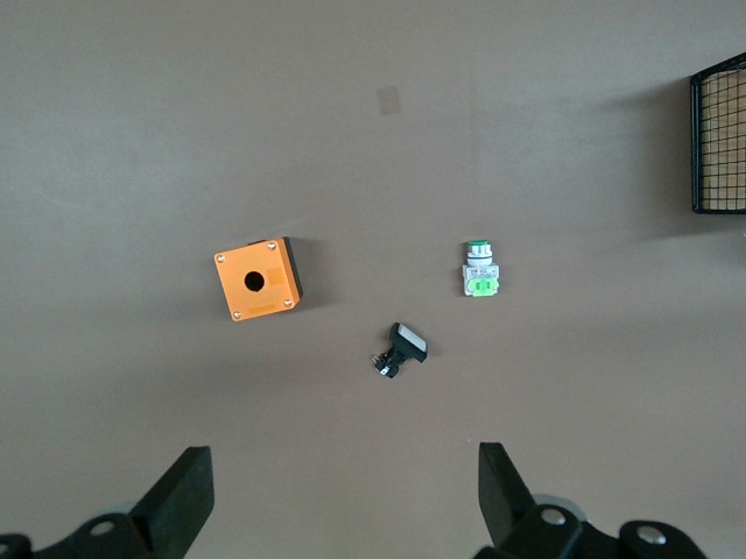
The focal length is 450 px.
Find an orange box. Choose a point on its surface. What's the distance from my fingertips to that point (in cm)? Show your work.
Where the fingertips would meet: pixel (348, 455), depth ≈ 16.4 cm
Orange box: pixel (258, 273), depth ≈ 49.1 cm
Forward = object depth - fingertip depth = 49.1 - 16.4 = 32.7 cm
Right of the fingertips ≈ -11.8 cm
Down from the fingertips ≈ -7.5 cm
Distance = √(forward² + right² + down²) = √(32.7² + (-11.8)² + (-7.5)²) = 35.6 cm
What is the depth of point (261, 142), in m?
0.523
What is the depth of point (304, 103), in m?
0.516
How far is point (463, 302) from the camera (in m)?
0.557
